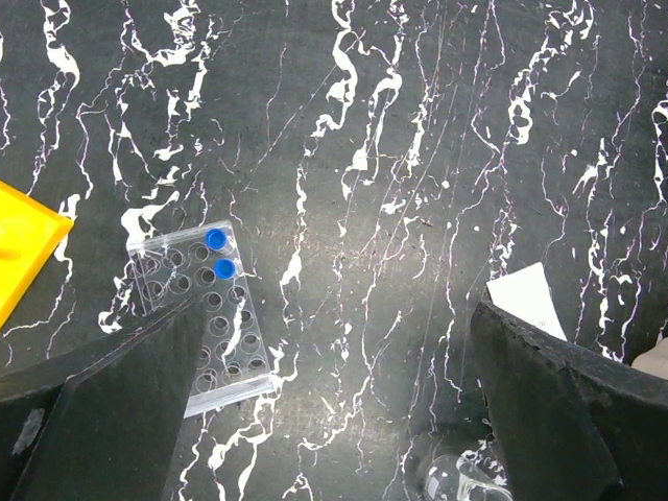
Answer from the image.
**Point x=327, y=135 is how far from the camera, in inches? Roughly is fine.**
It's 15 in away.

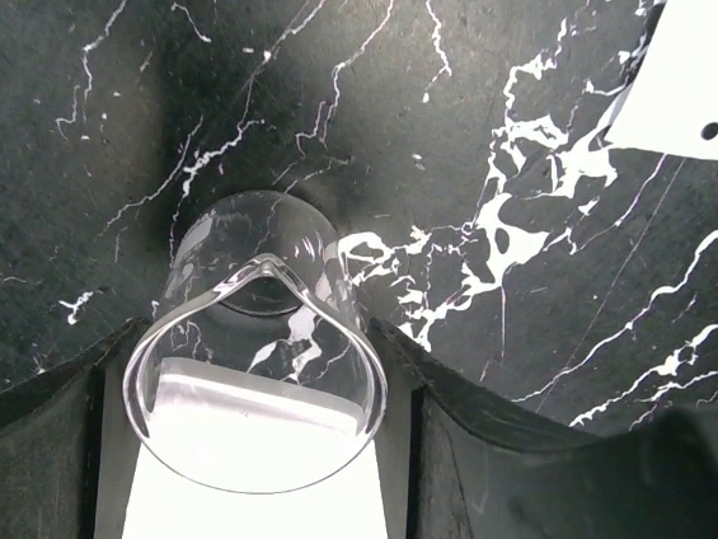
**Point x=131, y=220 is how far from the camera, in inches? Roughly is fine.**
It's 7 in away.

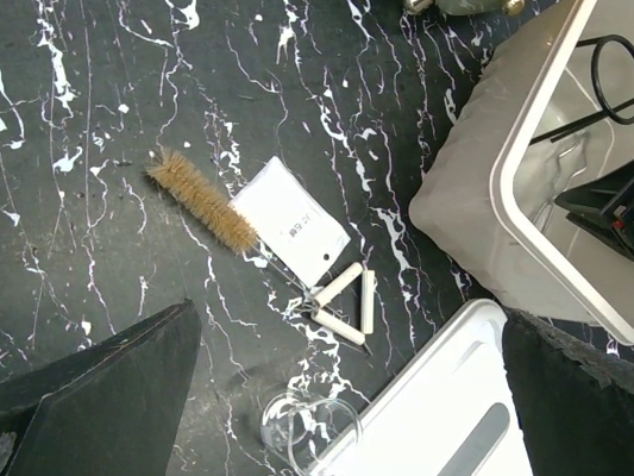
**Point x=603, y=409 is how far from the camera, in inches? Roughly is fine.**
It's 3 in away.

